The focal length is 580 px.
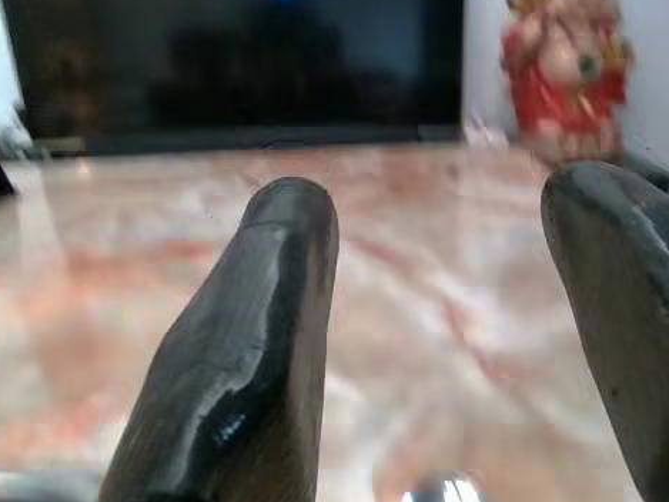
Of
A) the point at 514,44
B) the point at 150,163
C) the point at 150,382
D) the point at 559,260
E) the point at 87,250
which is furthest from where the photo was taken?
the point at 514,44

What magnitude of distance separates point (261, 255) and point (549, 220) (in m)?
0.06

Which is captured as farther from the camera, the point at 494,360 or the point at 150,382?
the point at 494,360

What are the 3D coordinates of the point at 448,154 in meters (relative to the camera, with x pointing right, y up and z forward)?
(0.166, 0.141, 0.824)

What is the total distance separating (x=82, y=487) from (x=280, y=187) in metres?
0.17

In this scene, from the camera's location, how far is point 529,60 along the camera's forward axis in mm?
1335

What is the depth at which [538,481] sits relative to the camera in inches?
10.29

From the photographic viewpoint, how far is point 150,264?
0.50 metres

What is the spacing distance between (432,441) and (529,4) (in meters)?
1.30

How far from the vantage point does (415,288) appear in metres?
0.44

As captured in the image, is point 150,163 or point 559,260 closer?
point 559,260

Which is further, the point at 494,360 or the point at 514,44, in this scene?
the point at 514,44

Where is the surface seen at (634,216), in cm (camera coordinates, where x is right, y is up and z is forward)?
(3.9, 0.5, 7.3)

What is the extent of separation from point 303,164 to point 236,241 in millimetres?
733

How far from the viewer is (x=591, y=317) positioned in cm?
8.7

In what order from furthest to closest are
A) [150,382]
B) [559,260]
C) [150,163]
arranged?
[150,163]
[559,260]
[150,382]

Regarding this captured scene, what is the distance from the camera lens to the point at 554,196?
94 mm

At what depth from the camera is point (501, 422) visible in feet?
0.97

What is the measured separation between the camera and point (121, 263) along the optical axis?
1.661ft

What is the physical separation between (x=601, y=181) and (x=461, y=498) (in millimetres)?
179

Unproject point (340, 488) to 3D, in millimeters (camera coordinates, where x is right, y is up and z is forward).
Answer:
(3, -105, 266)

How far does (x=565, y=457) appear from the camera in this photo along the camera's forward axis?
273 mm

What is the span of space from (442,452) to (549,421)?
2.40 inches
